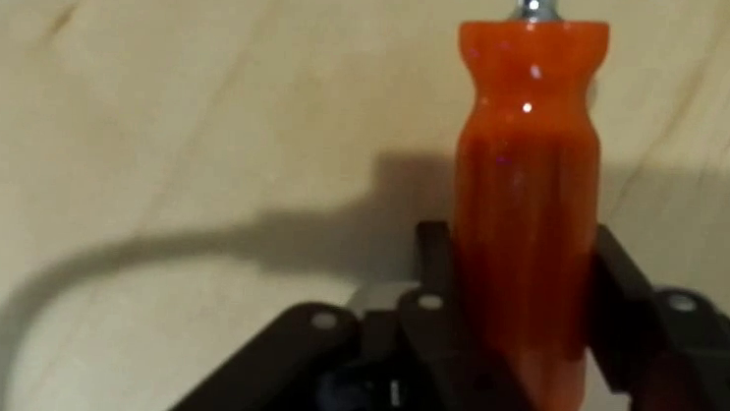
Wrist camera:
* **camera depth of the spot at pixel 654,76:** 0.198 metres
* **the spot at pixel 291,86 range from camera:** 0.157 metres
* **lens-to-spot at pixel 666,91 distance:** 0.200 metres
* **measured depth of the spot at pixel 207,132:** 0.151 metres
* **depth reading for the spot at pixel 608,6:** 0.189 metres
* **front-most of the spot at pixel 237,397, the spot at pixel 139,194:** the spot at pixel 237,397
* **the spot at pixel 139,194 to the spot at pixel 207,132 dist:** 0.019 metres
